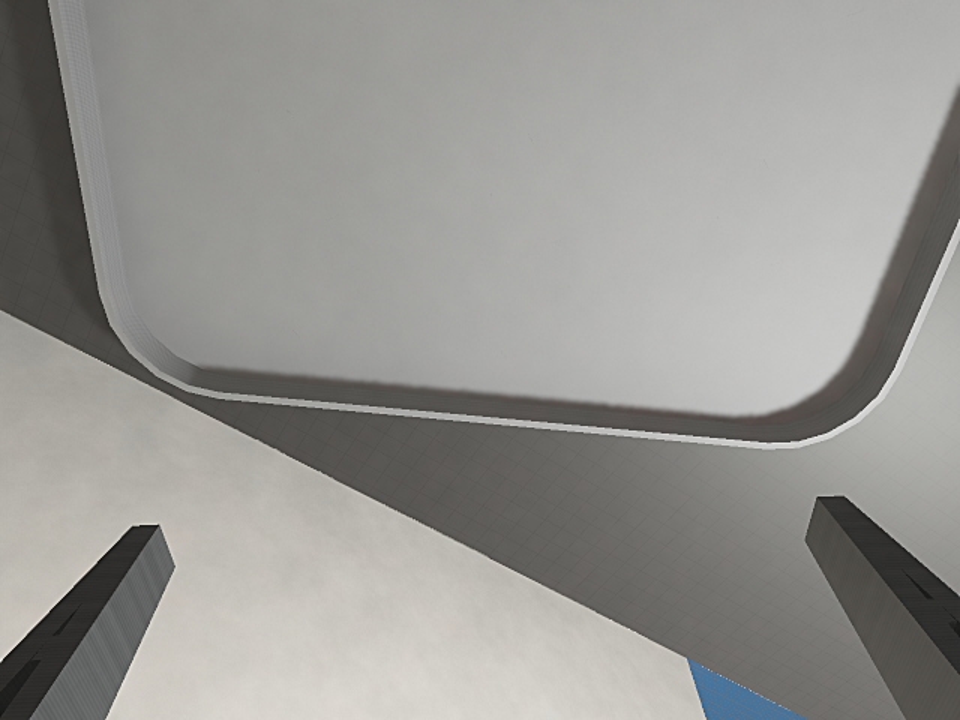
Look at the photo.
1. Which direction, left or right, aligns the end effector with the spot at (423, 95)?
left
2. How far are the gripper fingertips from the tray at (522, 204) (inches)? Number only.
6.4
3. Could you work out how far sideways the hand must move to line up with the spot at (248, 120) (inches)? Number only. Positive means right.
-3.2
4. Relative to the gripper, is the spot at (515, 167) on the left? Return a boolean.
False
5. Going by the picture from the wrist, should the gripper shift up or shift down to point at the spot at (515, 167)?
up
6. How far to go forward till I'm level with the spot at (248, 120) (inches)? Number only.
6.5
7. camera view, up or down, to get the fingers pointed at the spot at (248, 120)
up
